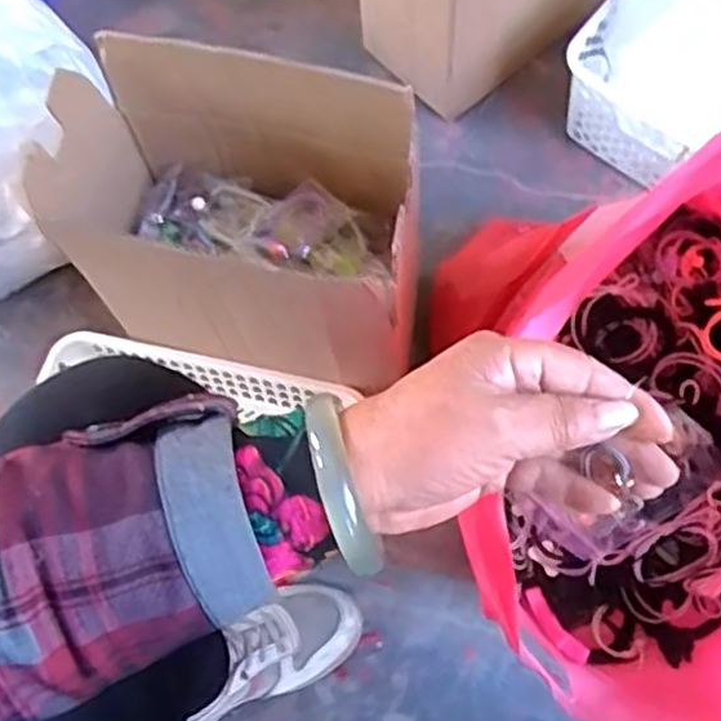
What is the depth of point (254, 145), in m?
0.498
